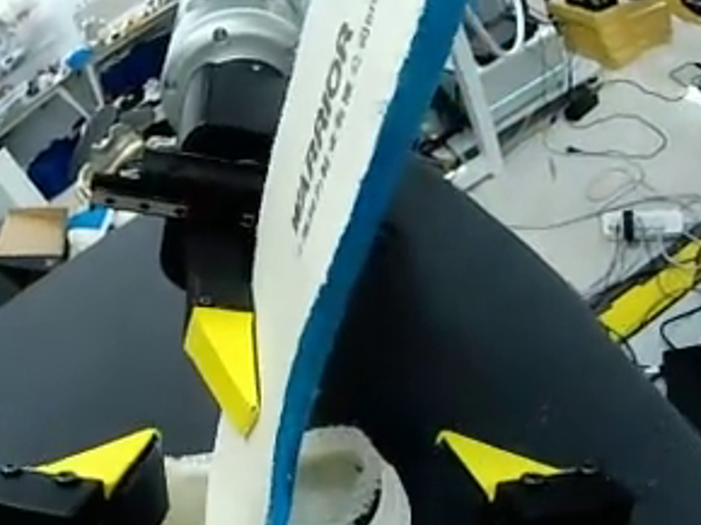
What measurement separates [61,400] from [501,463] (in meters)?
0.437

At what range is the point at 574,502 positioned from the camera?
0.253ft

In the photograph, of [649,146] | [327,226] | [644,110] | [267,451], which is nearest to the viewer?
[327,226]

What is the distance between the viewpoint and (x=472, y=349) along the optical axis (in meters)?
0.287

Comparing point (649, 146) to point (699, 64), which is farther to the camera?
point (699, 64)

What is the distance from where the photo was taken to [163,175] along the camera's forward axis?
19.2 centimetres

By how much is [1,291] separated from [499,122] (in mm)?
1630

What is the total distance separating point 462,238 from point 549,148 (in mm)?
1451

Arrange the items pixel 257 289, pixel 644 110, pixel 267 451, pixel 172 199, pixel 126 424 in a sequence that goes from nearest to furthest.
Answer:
pixel 267 451 → pixel 257 289 → pixel 172 199 → pixel 126 424 → pixel 644 110

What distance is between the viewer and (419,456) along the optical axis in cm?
25.2

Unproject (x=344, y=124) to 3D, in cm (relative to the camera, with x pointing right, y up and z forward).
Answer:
(-0.1, 2.6, 9.3)

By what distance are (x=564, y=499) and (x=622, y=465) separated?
0.536 ft

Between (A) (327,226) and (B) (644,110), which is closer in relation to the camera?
(A) (327,226)

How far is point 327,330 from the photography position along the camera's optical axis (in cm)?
10.0

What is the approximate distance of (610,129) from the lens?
156.4 cm

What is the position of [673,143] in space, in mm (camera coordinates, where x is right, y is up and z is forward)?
(1055, 374, 1389)

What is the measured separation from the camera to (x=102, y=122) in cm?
124.3

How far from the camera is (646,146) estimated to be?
1438mm

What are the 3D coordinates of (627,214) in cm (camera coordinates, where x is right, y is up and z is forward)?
(73.5, 12.4, 120.9)

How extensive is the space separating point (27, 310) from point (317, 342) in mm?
632

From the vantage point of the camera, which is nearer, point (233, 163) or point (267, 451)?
point (267, 451)

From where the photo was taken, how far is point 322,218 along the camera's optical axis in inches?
3.90

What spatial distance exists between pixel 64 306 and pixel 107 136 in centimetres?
80.8
